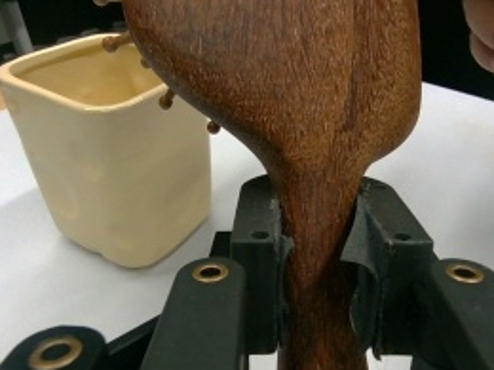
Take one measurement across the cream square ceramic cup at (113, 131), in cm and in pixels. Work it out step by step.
Real span: about 13.1 cm
Edge pixels: (78, 41), (163, 256)
Apparent span = sqrt((163 - 78)^2 + (256 - 41)^2) = 231 px
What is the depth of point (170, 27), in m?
0.09
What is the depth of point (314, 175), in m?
0.10
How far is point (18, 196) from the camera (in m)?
0.29
